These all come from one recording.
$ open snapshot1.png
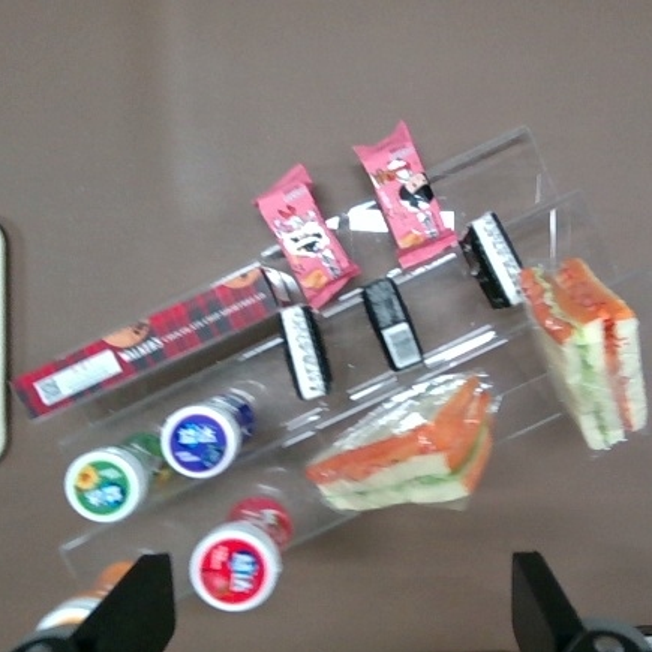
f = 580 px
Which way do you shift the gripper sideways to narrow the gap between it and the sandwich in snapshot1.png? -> Right
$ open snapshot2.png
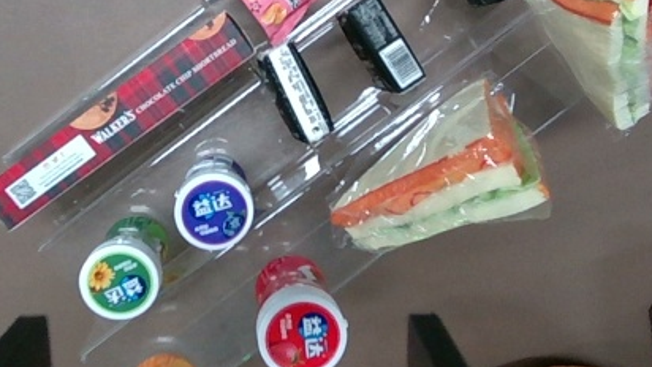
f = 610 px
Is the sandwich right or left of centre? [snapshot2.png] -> Right
